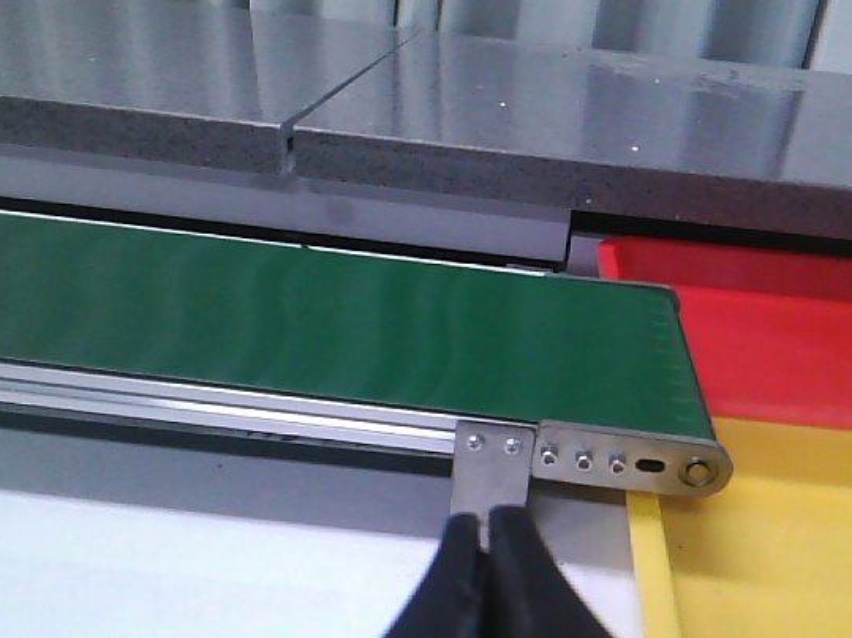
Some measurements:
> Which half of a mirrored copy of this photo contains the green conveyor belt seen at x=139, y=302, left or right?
right
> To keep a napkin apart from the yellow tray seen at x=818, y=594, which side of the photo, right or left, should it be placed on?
left
